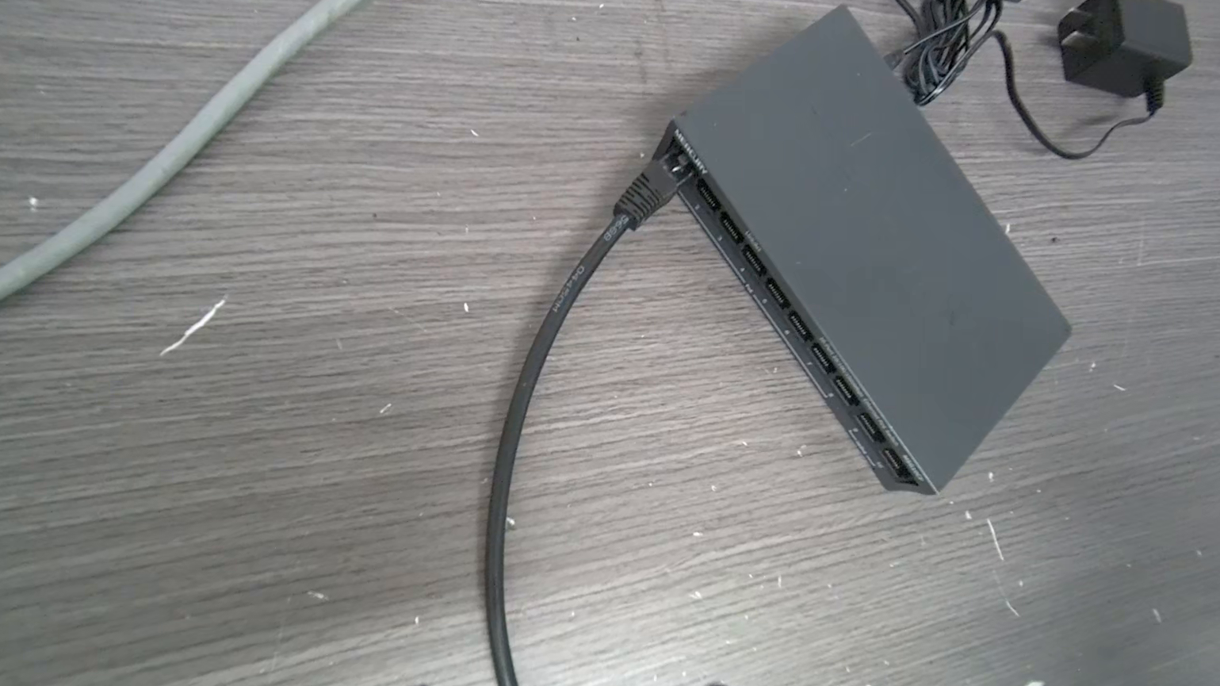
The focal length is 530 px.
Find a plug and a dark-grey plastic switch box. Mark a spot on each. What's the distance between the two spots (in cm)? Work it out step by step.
Plug: pixel (1125, 43), depth ≈ 26.1 cm
Dark-grey plastic switch box: pixel (829, 194), depth ≈ 20.1 cm
Difference in the image plane ≈ 20.1 cm
Depth difference = 26.1 - 20.1 = 6.0 cm
Distance = √(difference in the image plane² + depth difference²) = √(20.1² + 6.0²) = 21.0 cm
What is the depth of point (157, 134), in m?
0.170
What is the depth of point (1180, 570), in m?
0.248
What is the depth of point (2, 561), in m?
0.145
